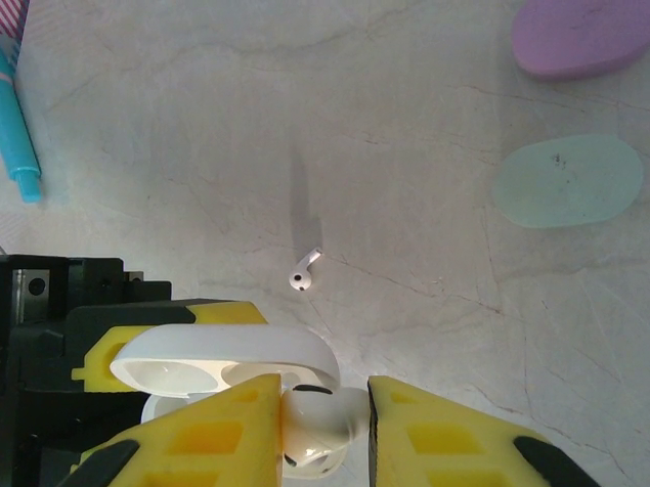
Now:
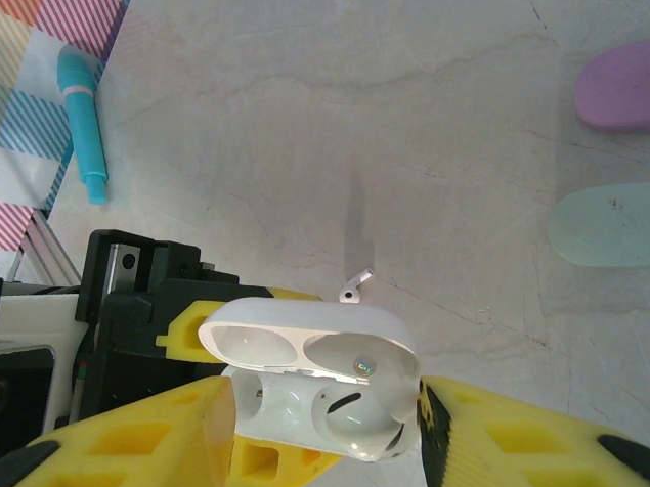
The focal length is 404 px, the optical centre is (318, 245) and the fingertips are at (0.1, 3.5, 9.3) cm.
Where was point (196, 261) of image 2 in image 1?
[118, 273]
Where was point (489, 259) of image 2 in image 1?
[438, 227]
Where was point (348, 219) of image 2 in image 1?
[292, 197]
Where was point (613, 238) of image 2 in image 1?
[558, 197]
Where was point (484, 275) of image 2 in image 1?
[434, 245]
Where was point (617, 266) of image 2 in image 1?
[564, 226]
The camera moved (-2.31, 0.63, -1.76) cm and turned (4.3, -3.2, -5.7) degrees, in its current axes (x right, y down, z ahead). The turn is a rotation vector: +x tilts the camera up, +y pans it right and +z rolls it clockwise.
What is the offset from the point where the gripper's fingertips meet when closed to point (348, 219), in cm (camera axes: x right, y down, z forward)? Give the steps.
Match in image 1: (292, 197)
Lens distortion: small
With the camera's turn undone = (292, 197) rotated by (-4.3, 3.2, 5.7) degrees = (318, 226)
Parallax in x = 318 − 348 = -30 px
Pixels from centre = 318 − 318 = 0 px
Depth = (focal length × move right − pixels from centre × move ahead) ÷ parallax = (404 × (-2.31) − 0 × (-1.76)) ÷ (-30) = (-933.24 − 0) ÷ (-30) = -933.24 ÷ (-30) = 31.1 cm
Right of the camera = (x − centre x) × depth ÷ focal length = (348 − 318) × 31.1 ÷ 404 = 2.3 cm
Down from the camera = (y − centre y) × depth ÷ focal length = (219 − 245) × 31.1 ÷ 404 = -2.0 cm
From the fingertips = (right, down, depth) − fingertips = (2.3, -2.0, 31.1) − (0.1, 3.5, 9.3) = (2.2, -5.5, 21.8) cm
Would the fingertips close on that exact spot? no
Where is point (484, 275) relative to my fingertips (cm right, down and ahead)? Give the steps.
Match in image 1: (434, 245)
Lens distortion: small
With the camera's turn undone = (434, 245) rotated by (-4.3, 3.2, 5.7) degrees = (457, 289)
Parallax in x = 457 − 484 = -27 px
Pixels from centre = 457 − 318 = 139 px
Depth = (focal length × move right − pixels from centre × move ahead) ÷ parallax = (404 × (-2.31) − 139 × (-1.76)) ÷ (-27) = (-933.24 − (-244.64)) ÷ (-27) = -688.6 ÷ (-27) = 25.5 cm
Right of the camera = (x − centre x) × depth ÷ focal length = (484 − 318) × 25.5 ÷ 404 = 10.5 cm
Down from the camera = (y − centre y) × depth ÷ focal length = (275 − 245) × 25.5 ÷ 404 = 1.9 cm
From the fingertips = (right, down, depth) − fingertips = (10.5, 1.9, 25.5) − (0.1, 3.5, 9.3) = (10.4, -1.6, 16.2) cm
Would the fingertips close on that exact spot? no
